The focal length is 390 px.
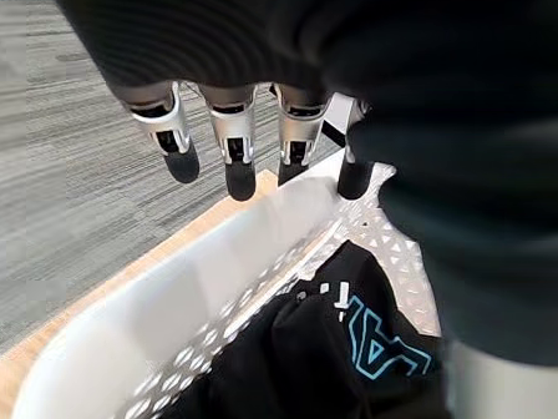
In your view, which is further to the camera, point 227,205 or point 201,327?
point 227,205

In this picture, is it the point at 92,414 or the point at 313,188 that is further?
the point at 313,188

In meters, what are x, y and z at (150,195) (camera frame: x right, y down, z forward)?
(-0.291, -0.030, 0.874)

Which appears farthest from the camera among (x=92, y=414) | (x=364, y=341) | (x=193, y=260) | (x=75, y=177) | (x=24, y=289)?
(x=75, y=177)

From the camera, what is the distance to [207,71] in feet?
0.27

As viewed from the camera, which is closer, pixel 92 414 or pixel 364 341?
pixel 92 414

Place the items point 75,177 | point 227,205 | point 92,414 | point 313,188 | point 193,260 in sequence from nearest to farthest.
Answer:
point 92,414 < point 193,260 < point 313,188 < point 227,205 < point 75,177

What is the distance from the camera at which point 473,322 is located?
6.3cm

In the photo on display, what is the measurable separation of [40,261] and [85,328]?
0.68 metres

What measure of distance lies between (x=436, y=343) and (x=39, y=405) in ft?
0.76

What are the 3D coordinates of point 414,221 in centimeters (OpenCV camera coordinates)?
(2.2, 0.2, 6.4)

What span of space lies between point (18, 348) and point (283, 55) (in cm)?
19.7

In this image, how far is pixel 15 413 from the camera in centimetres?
7.8

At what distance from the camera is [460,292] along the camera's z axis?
62 mm

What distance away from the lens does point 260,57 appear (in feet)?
0.25

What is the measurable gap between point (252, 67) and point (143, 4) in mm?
22

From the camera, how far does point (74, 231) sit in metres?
0.73

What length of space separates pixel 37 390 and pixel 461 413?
88 millimetres

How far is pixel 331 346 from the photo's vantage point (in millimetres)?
170

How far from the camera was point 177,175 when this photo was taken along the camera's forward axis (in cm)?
16.4

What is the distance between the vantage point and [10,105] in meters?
0.85

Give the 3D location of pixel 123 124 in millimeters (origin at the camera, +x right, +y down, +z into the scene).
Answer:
(-387, -210, 984)
